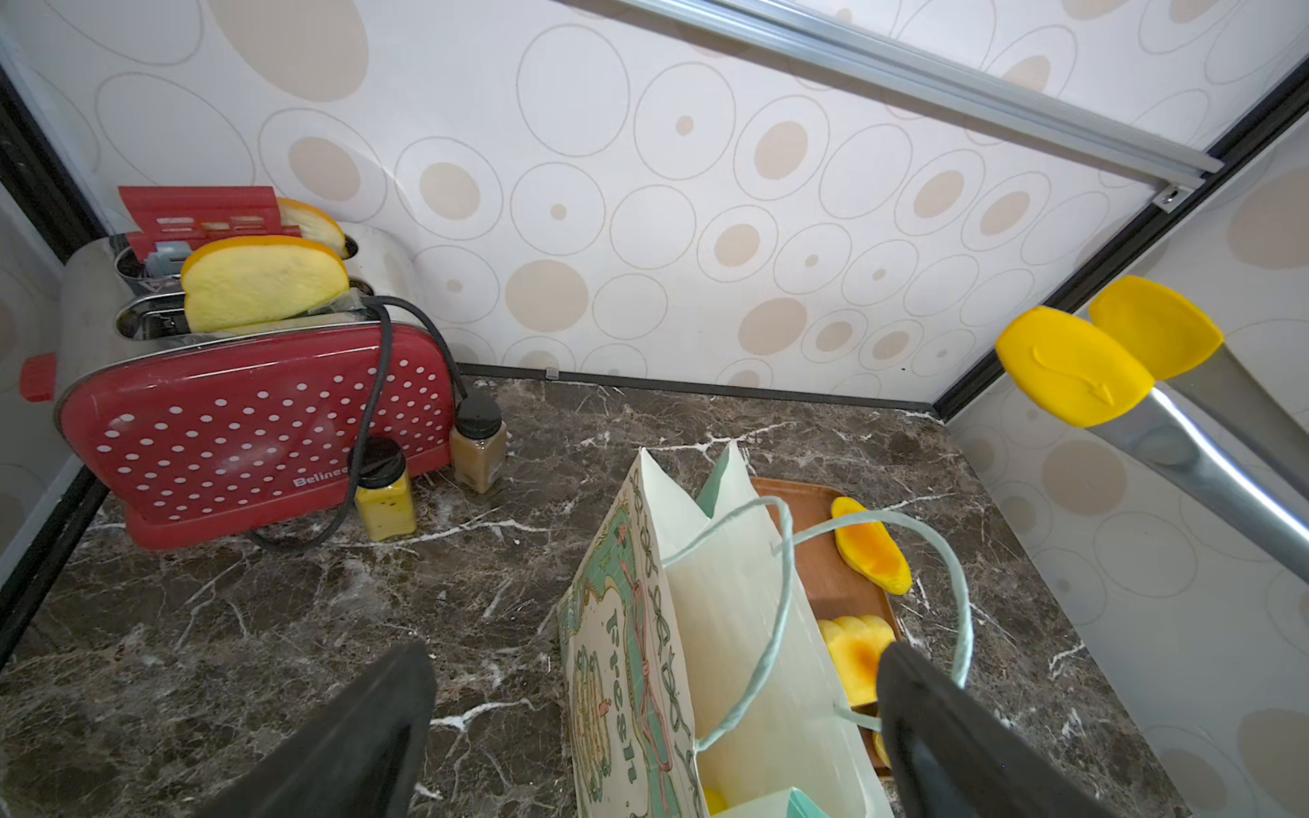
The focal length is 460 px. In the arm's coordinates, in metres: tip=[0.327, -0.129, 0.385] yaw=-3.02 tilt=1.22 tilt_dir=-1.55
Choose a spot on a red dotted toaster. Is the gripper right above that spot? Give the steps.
Red dotted toaster: pixel (211, 424)
Where the gripper would land: (519, 803)
Offset right in the image ≈ -0.264 m
Offset up in the image ≈ 0.187 m
Image right, in the arm's axes = (cos(yaw), sin(yaw)) = (cos(-3.02), sin(-3.02)) = (-0.993, -0.121)
Image up, in the arm's axes = (-sin(yaw), cos(yaw)) = (0.121, -0.993)
Move = offset right × image right + offset up × image up = -0.264 × (-0.993, -0.121) + 0.187 × (0.121, -0.993) = (0.285, -0.154) m
Goal = tip + move = (0.327, -0.129) + (0.285, -0.154) = (0.612, -0.283) m
Length of the move = √(0.285² + (-0.154)²) = 0.324 m
Lined up (within 0.02 m)? 0.324 ≥ 0.02, so no
